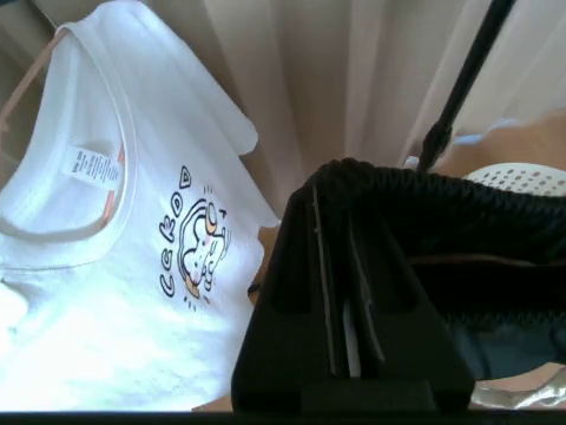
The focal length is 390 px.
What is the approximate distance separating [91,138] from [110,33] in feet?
0.381

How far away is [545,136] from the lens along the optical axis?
1346 millimetres

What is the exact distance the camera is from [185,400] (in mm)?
506

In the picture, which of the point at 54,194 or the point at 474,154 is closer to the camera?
the point at 54,194

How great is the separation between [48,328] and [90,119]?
7.19 inches

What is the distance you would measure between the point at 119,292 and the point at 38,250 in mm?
116

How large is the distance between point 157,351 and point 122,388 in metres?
0.064

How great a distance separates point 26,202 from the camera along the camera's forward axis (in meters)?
0.291

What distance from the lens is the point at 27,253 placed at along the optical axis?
271 millimetres

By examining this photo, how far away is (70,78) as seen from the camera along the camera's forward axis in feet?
1.108

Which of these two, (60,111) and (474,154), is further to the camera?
(474,154)

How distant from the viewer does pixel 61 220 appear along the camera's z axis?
31.9 centimetres

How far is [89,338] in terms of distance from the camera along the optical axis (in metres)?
0.345

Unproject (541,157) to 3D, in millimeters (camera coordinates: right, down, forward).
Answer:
(916, -194, 1308)

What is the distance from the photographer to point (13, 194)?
0.941 feet

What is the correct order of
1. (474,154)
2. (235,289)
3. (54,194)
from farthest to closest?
(474,154) > (235,289) > (54,194)

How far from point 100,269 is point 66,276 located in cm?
4.7

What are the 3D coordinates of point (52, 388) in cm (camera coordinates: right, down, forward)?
(-18.1, 13.9, 30.9)

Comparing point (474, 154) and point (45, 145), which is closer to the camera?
point (45, 145)

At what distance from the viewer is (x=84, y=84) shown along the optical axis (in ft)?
1.157

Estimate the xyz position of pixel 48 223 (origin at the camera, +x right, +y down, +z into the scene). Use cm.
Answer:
(-18.2, 0.9, 30.6)

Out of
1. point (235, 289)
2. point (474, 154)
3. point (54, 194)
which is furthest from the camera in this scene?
point (474, 154)

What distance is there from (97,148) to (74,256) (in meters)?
0.104
